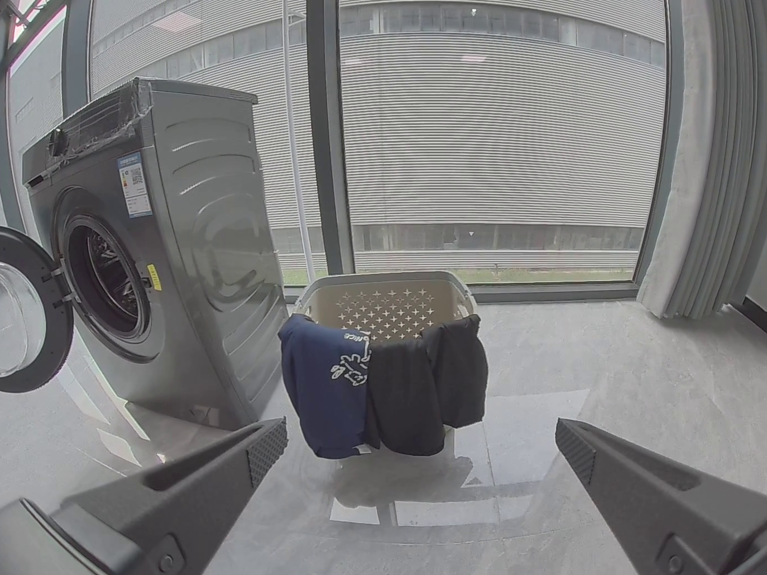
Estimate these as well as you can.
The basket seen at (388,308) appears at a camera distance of 30.6 in.
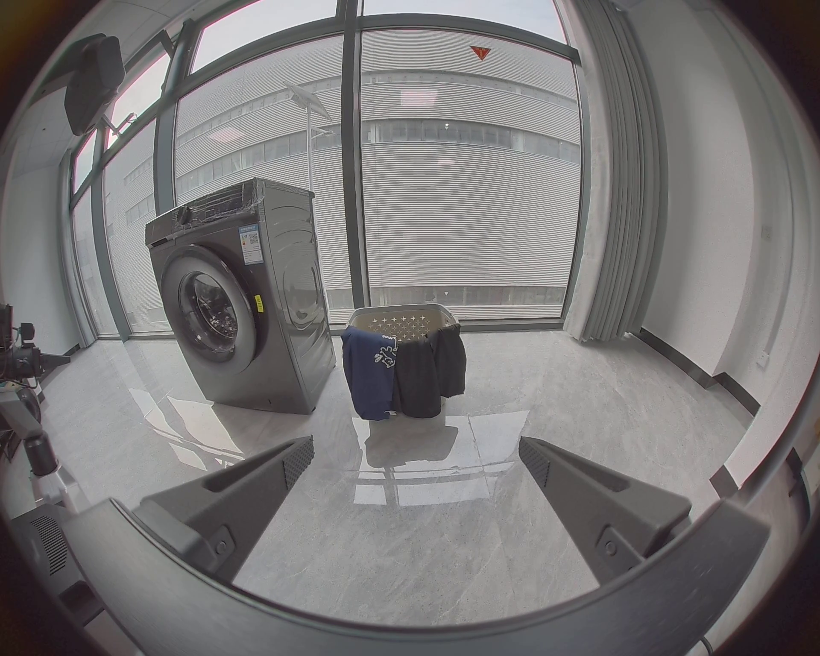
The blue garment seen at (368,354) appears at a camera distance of 25.6 in.
